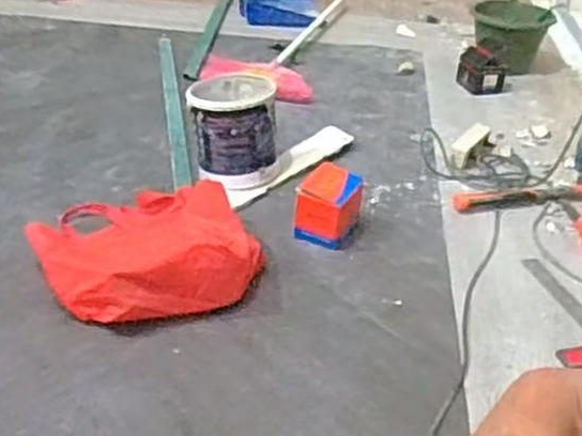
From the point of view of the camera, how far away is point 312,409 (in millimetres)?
1115

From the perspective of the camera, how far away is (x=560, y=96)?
2.169 m

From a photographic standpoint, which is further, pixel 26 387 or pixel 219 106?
pixel 219 106

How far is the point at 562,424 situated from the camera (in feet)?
0.919

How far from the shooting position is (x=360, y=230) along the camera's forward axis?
1494mm

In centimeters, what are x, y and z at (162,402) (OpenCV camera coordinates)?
(-18.5, 26.6, 109.8)

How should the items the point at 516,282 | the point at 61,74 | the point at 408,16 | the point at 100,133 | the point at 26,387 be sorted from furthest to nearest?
the point at 408,16 → the point at 61,74 → the point at 100,133 → the point at 516,282 → the point at 26,387

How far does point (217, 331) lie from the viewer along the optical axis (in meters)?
1.238

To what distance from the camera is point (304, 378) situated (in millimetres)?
1168

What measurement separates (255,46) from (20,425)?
1.472 meters

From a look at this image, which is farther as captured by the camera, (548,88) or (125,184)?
(548,88)

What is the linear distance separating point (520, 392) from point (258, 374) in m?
0.906

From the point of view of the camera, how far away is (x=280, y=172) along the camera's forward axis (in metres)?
1.640

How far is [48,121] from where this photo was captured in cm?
181.3

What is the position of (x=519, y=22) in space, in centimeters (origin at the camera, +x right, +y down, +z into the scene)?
(62.1, -52.7, 212.3)

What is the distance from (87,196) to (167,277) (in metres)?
0.399

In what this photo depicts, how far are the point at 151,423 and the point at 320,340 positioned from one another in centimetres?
31.5

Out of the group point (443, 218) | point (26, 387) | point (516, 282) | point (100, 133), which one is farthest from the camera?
point (100, 133)

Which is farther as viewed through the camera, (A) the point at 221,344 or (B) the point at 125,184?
(B) the point at 125,184

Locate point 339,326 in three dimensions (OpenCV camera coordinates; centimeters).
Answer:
(8.1, 18.2, 127.3)

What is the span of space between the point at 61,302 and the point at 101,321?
7.4cm

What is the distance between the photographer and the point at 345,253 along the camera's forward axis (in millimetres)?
1428

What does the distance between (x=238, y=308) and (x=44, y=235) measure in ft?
1.162
